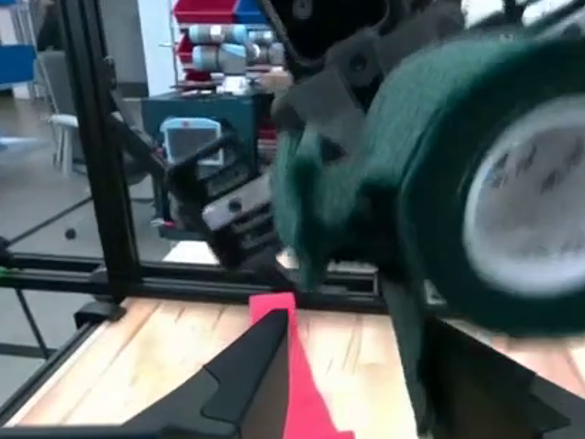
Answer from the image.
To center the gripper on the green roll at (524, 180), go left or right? Right
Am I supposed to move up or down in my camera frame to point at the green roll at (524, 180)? Up
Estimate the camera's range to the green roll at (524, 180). 2.8 in
